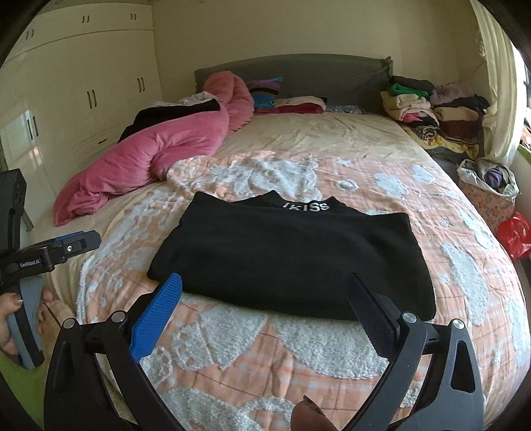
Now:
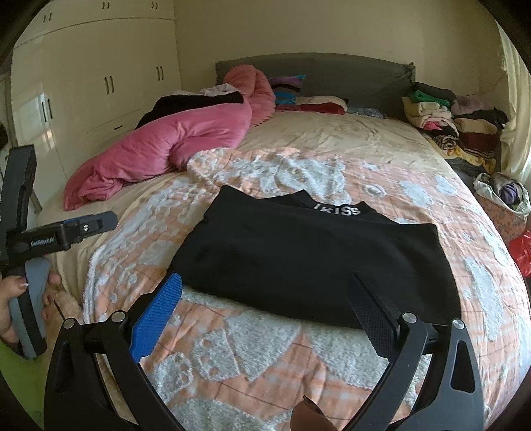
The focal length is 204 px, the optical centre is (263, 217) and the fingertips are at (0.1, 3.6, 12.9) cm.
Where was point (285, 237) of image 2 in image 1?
[253, 236]
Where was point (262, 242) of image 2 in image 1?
[231, 242]
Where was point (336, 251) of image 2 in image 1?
[300, 245]
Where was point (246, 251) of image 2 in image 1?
[215, 251]
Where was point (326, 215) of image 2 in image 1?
[294, 212]
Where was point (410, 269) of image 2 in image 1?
[378, 258]
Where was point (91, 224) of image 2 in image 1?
[74, 244]
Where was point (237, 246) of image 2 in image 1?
[207, 247]
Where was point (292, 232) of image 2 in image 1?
[259, 231]
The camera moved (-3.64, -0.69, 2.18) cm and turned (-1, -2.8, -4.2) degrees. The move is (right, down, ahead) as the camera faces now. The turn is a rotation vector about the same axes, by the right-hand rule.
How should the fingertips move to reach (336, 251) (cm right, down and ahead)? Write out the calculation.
Same point in image 1: (300, 245)
Lens distortion: too large to triangulate
Depth: about 27.0 cm
Right of the camera: about 10.1 cm
Down from the camera: about 4.7 cm
Offset = (right, down, depth) - fingertips = (10.1, 4.7, 27.0) - (0.1, 3.6, 12.9) = (10.0, 1.1, 14.1) cm
Would the fingertips close on that exact spot? no
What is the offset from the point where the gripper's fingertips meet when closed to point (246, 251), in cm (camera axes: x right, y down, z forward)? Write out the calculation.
Same point in image 1: (215, 251)
Lens distortion: small
Without the rotation = (215, 251) rotated by (1, 2.8, 4.2) degrees = (223, 244)
Parallax in x = 223 - 246 = -23 px
Pixels from centre = 223 - 263 = -40 px
Depth = (focal length * move right - pixels from centre * move ahead) / parallax = (204 * (-3.64) - (-40) * 2.18) / (-23) = (-742.56 - (-87.2)) / (-23) = -655.36 / (-23) = 28.5 cm
Right of the camera = (x - centre x) * depth / focal length = (246 - 263) * 28.5 / 204 = -2.4 cm
Down from the camera = (y - centre y) * depth / focal length = (251 - 217) * 28.5 / 204 = 4.8 cm
Offset = (right, down, depth) - fingertips = (-2.4, 4.8, 28.5) - (0.1, 3.6, 12.9) = (-2.5, 1.2, 15.6) cm
Would the fingertips close on that exact spot? no
